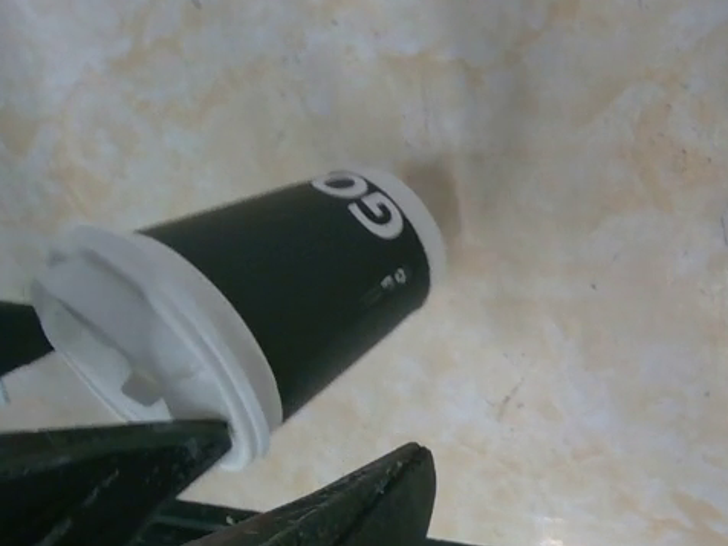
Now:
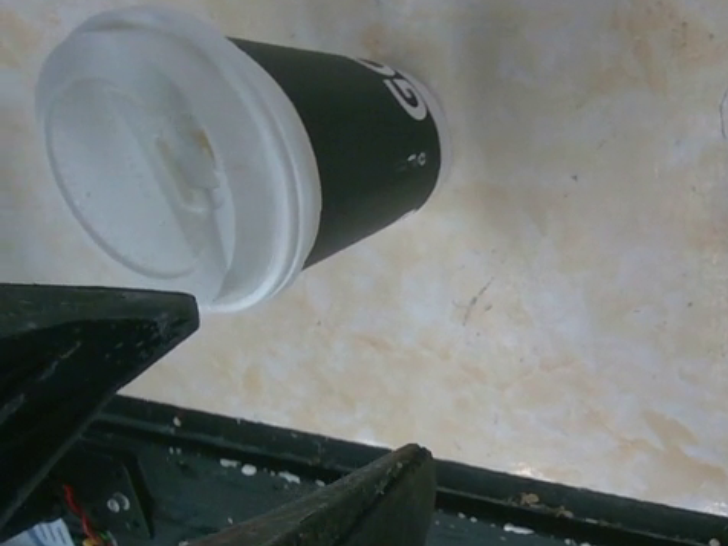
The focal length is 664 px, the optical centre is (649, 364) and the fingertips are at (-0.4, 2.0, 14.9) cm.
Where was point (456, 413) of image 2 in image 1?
[495, 502]
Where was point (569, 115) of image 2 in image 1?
[585, 233]
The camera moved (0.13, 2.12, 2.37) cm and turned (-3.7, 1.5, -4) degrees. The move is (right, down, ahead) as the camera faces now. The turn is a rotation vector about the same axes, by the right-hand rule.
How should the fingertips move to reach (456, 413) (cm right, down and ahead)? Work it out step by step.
Same point in image 1: (495, 502)
Lens distortion: small
Without the rotation = (495, 502) rotated by (3.7, -1.5, 4) degrees = (471, 447)
Parallax in y = 447 - 413 = 34 px
Pixels from centre = 447 - 364 = 83 px
Depth = (focal length * move down - pixels from centre * move ahead) / parallax = (664 * 2.12 - 83 * 2.37) / 34 = (1407.68 - 196.71) / 34 = 1210.97 / 34 = 35.6 cm
Right of the camera = (x - centre x) * depth / focal length = (456 - 649) * 35.6 / 664 = -10.3 cm
Down from the camera = (y - centre y) * depth / focal length = (413 - 364) * 35.6 / 664 = 2.6 cm
From the fingertips = (right, down, depth) - fingertips = (-10.3, 2.6, 35.6) - (-0.4, 2.0, 14.9) = (-9.9, 0.6, 20.7) cm
Would the fingertips close on that exact spot? no
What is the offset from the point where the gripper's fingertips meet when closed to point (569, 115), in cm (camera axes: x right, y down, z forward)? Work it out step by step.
Same point in image 1: (585, 233)
Lens distortion: small
Without the rotation = (585, 233) rotated by (3.7, -1.5, 4) degrees = (577, 183)
Parallax in y = 183 - 115 = 68 px
Pixels from centre = 183 - 364 = -181 px
Depth = (focal length * move down - pixels from centre * move ahead) / parallax = (664 * 2.12 - (-181) * 2.37) / 68 = (1407.68 - (-428.97)) / 68 = 1836.65 / 68 = 27.0 cm
Right of the camera = (x - centre x) * depth / focal length = (569 - 649) * 27.0 / 664 = -3.3 cm
Down from the camera = (y - centre y) * depth / focal length = (115 - 364) * 27.0 / 664 = -10.1 cm
From the fingertips = (right, down, depth) - fingertips = (-3.3, -10.1, 27.0) - (-0.4, 2.0, 14.9) = (-2.9, -12.1, 12.1) cm
Would the fingertips close on that exact spot? no
